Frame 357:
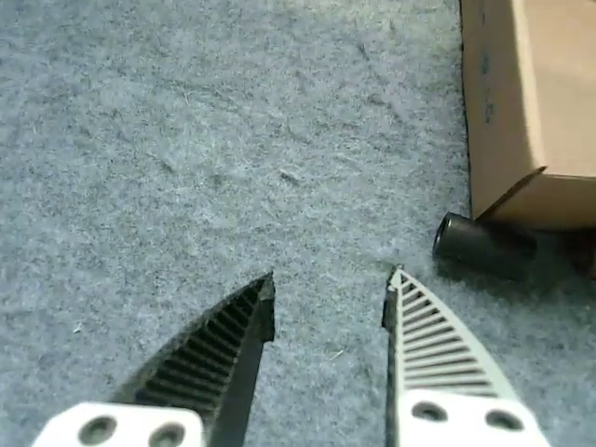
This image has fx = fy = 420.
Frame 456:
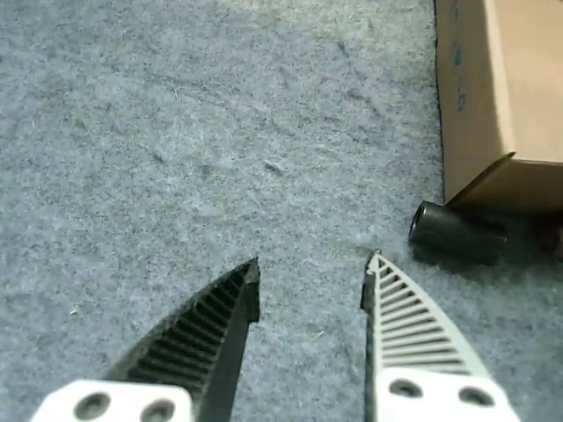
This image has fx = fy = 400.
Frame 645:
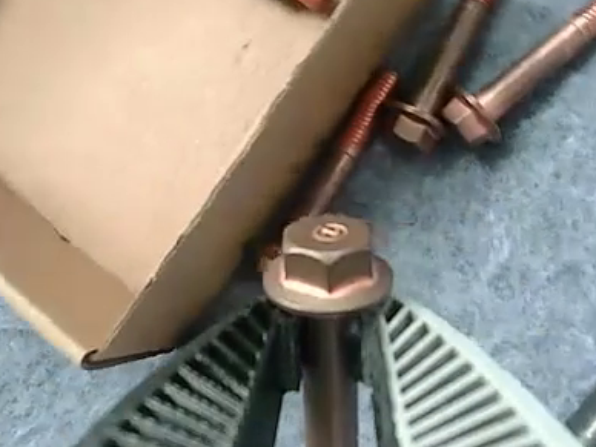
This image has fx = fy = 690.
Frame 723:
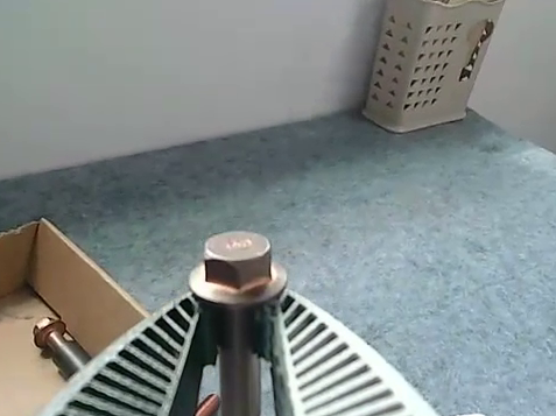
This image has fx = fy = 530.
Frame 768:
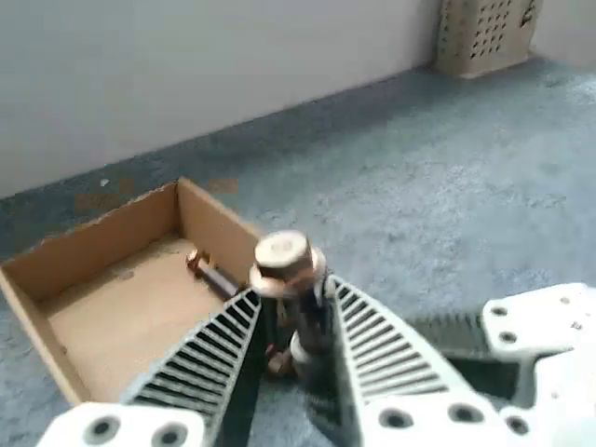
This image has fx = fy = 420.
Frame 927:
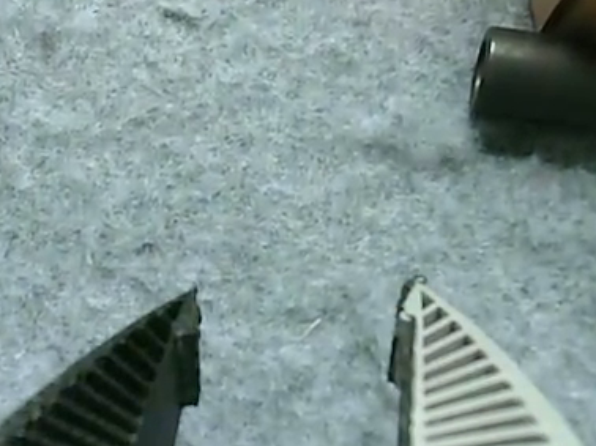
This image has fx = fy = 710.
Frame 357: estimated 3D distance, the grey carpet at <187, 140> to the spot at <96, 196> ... 48 mm
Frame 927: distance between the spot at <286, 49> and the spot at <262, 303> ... 58 mm
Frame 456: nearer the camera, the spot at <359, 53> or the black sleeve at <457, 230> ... the black sleeve at <457, 230>
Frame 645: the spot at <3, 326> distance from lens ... 249 mm
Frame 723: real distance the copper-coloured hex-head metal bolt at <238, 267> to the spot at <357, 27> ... 576 mm
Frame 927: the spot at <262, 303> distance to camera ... 151 mm
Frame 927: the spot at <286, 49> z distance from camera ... 162 mm
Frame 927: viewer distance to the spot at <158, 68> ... 162 mm
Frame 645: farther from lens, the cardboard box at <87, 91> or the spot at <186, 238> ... the cardboard box at <87, 91>
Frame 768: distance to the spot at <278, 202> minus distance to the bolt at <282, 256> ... 291 mm
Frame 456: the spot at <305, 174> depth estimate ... 187 mm
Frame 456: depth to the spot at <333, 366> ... 160 mm
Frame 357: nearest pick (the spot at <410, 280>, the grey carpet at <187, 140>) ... the spot at <410, 280>
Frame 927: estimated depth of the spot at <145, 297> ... 152 mm
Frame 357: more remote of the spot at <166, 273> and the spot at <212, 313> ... the spot at <166, 273>
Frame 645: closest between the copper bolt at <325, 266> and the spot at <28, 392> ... the copper bolt at <325, 266>
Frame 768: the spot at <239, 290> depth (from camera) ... 312 mm
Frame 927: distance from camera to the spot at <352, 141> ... 157 mm
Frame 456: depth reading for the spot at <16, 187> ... 191 mm
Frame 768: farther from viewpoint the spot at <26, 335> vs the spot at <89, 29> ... the spot at <89, 29>
